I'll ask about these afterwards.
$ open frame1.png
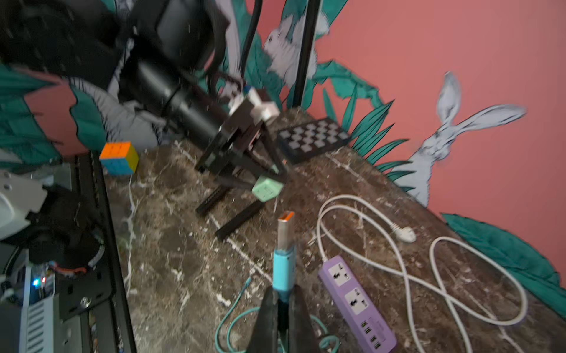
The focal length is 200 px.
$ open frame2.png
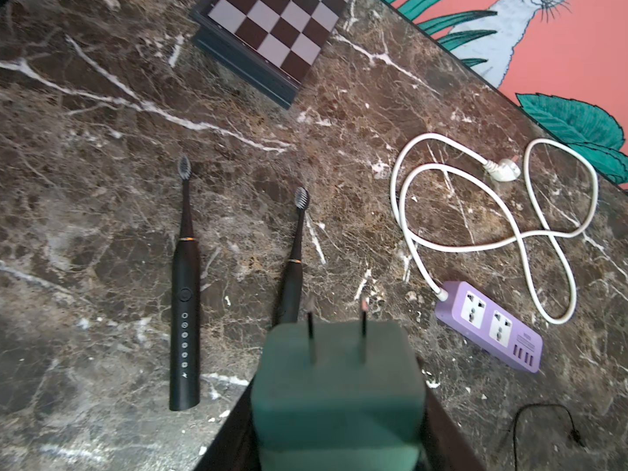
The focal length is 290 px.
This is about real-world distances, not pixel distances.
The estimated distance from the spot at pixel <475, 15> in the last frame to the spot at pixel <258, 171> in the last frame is 41.5 centimetres.
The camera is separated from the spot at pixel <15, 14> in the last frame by 28.6 centimetres.
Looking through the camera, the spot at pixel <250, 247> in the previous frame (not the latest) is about 43.3 centimetres away.
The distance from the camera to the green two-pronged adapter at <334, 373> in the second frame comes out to 7.1 centimetres.
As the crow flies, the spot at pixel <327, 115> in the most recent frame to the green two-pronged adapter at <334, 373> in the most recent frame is 34.7 centimetres.
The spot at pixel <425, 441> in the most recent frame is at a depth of 7.2 centimetres.
